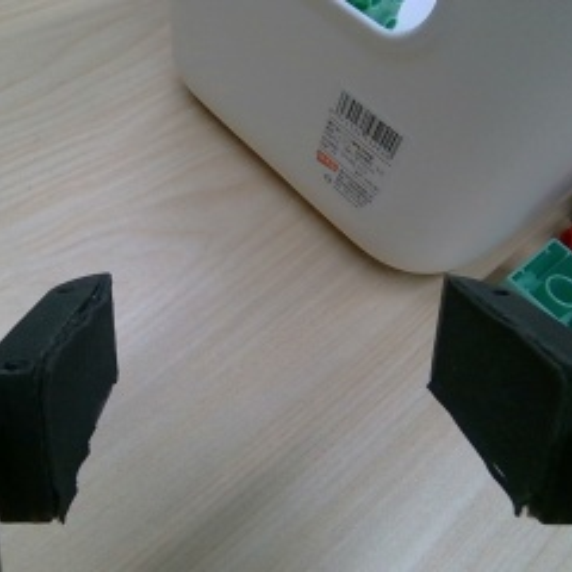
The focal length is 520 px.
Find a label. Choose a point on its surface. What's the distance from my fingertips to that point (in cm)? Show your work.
Where the fingertips would meet: pixel (277, 320), depth ≈ 11.4 cm
Label: pixel (361, 141), depth ≈ 16.0 cm
Forward = object depth − fingertip depth = 16.0 − 11.4 = 4.6 cm
Right of the fingertips ≈ 3.0 cm
Down from the fingertips ≈ -5.2 cm
Total distance = √(forward² + right² + down²) = √(4.6² + 3.0² + (-5.2)²) = 7.6 cm
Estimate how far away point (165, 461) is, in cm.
15.6
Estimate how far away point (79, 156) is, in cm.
21.6
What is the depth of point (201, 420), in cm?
16.4
